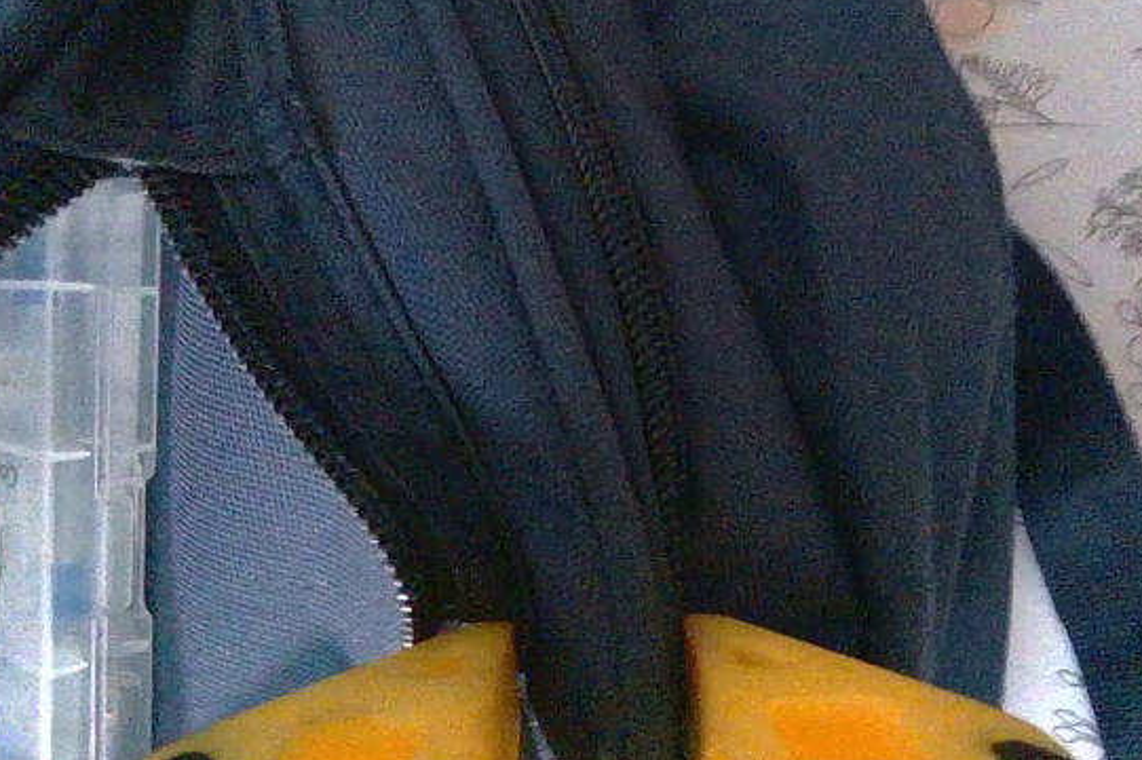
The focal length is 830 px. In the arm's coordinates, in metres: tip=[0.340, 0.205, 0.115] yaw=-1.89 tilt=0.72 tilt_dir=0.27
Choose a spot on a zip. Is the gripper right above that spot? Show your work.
Zip: pixel (674, 484)
Going straight down, the gripper lands at: (599, 659)
Offset right in the image ≈ 0.008 m
Offset up in the image ≈ 0.020 m
Image right, in the arm's axes = (cos(yaw), sin(yaw)) = (cos(-1.89), sin(-1.89)) = (-0.314, -0.949)
Image up, in the arm's axes = (-sin(yaw), cos(yaw)) = (0.949, -0.314)
Move = offset right × image right + offset up × image up = 0.008 × (-0.314, -0.949) + 0.020 × (0.949, -0.314) = (0.016, -0.014) m
Goal = tip + move = (0.340, 0.205) + (0.016, -0.014) = (0.356, 0.191) m
Distance to move = √(0.016² + (-0.014)²) = 0.021 m
Lined up (within 0.02 m)? 0.021 ≥ 0.02, so no
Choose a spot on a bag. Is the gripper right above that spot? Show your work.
Bag: pixel (566, 165)
Going straight down, the gripper lands at: (599, 659)
Offset right in the image ≈ 0.000 m
Offset up in the image ≈ 0.056 m
Image right, in the arm's axes = (cos(yaw), sin(yaw)) = (cos(-1.89), sin(-1.89)) = (-0.314, -0.949)
Image up, in the arm's axes = (-sin(yaw), cos(yaw)) = (0.949, -0.314)
Move = offset right × image right + offset up × image up = 0.000 × (-0.314, -0.949) + 0.056 × (0.949, -0.314) = (0.053, -0.018) m
Goal = tip + move = (0.340, 0.205) + (0.053, -0.018) = (0.393, 0.187) m
Distance to move = √(0.053² + (-0.018)²) = 0.056 m
Lined up (within 0.02 m)? 0.056 ≥ 0.02, so no
